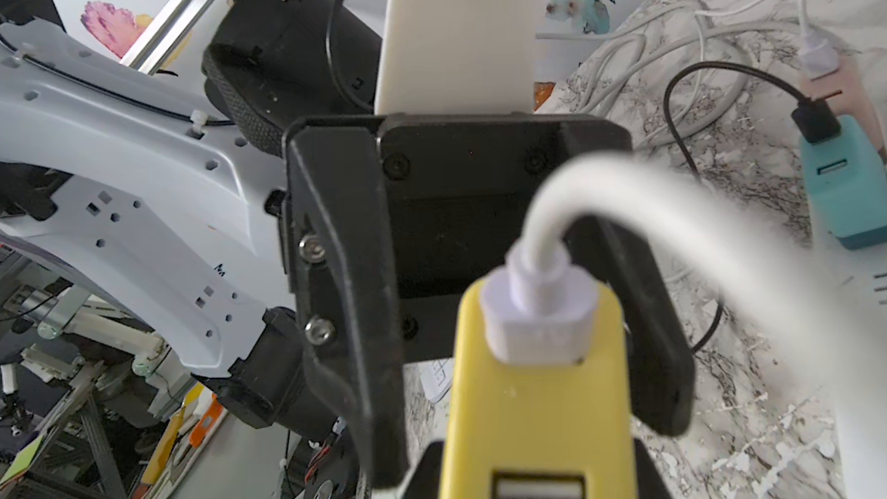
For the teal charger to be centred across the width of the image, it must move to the left.
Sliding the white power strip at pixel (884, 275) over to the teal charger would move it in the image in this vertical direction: up.
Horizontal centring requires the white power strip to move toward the left.
